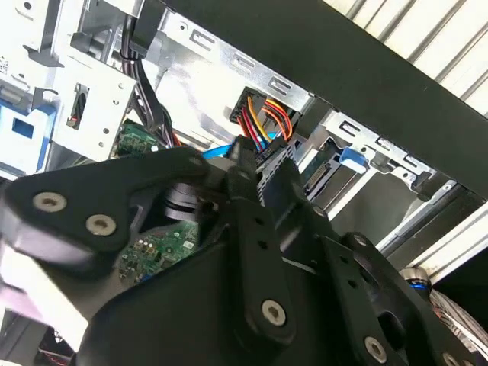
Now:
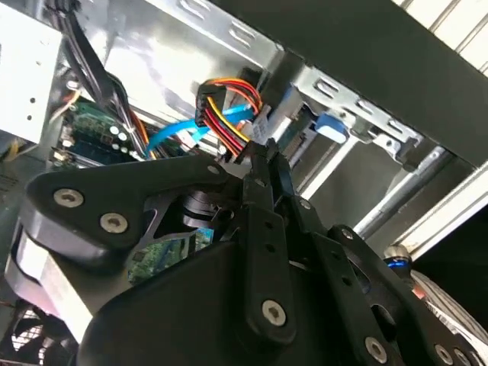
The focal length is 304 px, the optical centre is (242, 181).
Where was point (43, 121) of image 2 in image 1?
[111, 147]
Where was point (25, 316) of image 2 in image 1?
hidden
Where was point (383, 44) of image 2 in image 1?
[400, 95]
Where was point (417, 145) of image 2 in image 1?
[431, 177]
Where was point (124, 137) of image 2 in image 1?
hidden
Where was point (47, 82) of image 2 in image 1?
[119, 117]
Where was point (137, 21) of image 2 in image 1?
[181, 56]
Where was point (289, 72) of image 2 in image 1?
[319, 115]
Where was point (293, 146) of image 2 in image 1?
[319, 173]
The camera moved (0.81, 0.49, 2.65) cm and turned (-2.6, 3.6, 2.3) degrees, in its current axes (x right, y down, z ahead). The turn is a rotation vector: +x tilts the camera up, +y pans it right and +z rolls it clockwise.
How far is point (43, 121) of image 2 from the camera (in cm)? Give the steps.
Match in image 1: (111, 147)
Lens distortion: small
Without the rotation = (111, 147) rotated by (2.6, -3.6, -2.3) degrees = (85, 138)
Parallax in x = 85 - 43 = 42 px
Pixels from centre = 85 - 242 = -157 px
Depth = (focal length * move right - pixels from centre * move ahead) / parallax = (304 * 0.81 - (-157) * 2.65) / 42 = (246.24 - (-416.05)) / 42 = 662.29 / 42 = 15.8 cm
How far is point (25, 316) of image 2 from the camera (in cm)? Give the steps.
Match in image 1: hidden, so can't triangulate
Depth ~ 33.1 cm
